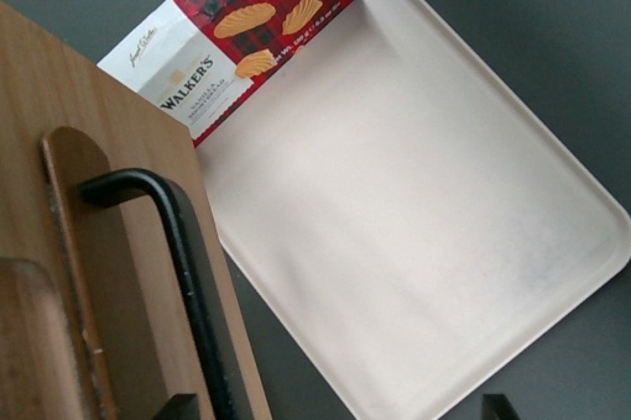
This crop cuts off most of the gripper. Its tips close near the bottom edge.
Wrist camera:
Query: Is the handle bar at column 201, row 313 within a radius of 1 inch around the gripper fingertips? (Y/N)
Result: N
